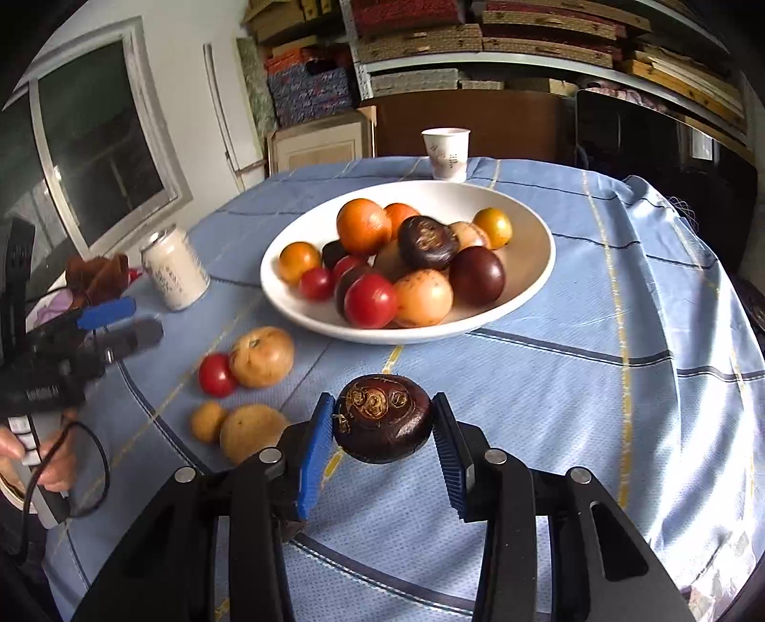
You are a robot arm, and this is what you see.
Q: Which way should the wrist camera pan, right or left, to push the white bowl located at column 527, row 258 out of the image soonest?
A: left
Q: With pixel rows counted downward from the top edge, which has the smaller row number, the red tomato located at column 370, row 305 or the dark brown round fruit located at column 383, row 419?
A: the red tomato
